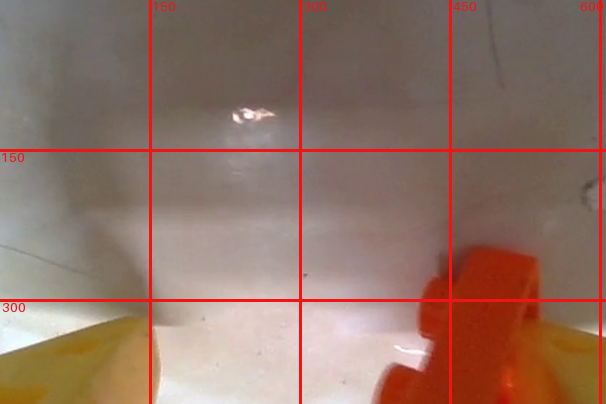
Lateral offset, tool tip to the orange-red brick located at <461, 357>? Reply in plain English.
Roughly 0.017 meters right for the orange-red brick located at <461, 357>.
